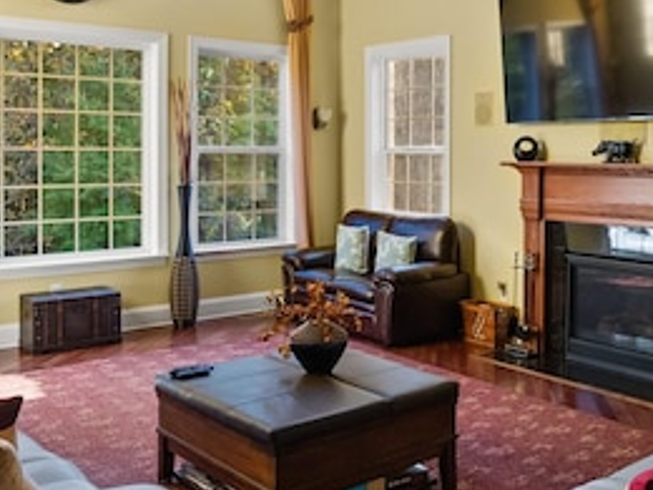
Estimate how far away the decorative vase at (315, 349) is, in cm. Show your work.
Opposite edges: (289, 345), (348, 345)
True span ≈ 24.5 cm
Span in pixels = 348 - 289 = 59 px
Focal length ≈ 810 px
Distance from the camera = focal length × true span / span in pixels = 810 × 24.5 / 59 = 336.4 cm
